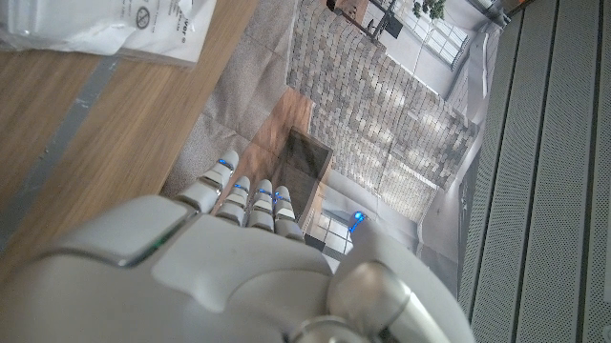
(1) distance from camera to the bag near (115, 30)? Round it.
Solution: 7 inches from the camera.
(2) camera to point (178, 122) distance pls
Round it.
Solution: It's roughly 15 inches from the lens.
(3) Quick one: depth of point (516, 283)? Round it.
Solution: Depth: 43 inches.
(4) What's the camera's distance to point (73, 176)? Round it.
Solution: The camera is 8 inches from point (73, 176).
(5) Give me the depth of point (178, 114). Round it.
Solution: It's roughly 14 inches from the lens.
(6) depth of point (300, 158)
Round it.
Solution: It's about 21 inches away.
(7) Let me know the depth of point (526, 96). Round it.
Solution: Maybe 55 inches.
